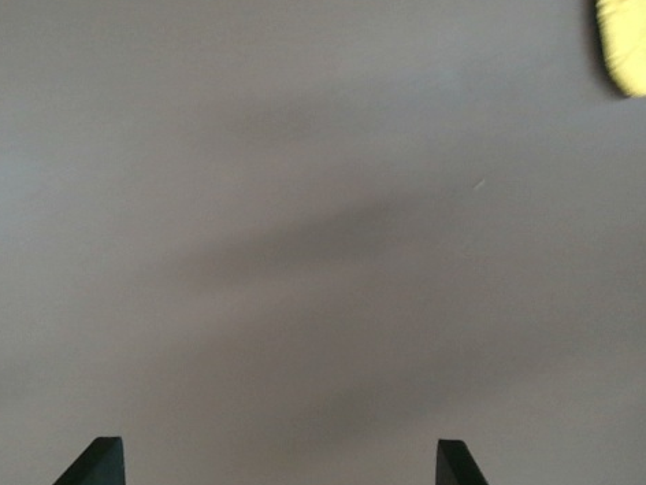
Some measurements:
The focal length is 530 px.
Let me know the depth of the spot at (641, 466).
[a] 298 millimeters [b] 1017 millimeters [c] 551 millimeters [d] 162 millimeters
c
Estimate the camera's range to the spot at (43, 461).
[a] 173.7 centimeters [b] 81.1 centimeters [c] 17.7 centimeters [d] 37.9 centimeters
d
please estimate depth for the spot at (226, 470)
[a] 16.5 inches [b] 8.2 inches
a
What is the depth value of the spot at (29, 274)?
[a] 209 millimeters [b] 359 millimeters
b
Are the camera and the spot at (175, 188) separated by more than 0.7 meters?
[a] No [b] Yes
a
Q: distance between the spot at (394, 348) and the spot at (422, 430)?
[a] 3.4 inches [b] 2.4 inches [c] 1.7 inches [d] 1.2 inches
a
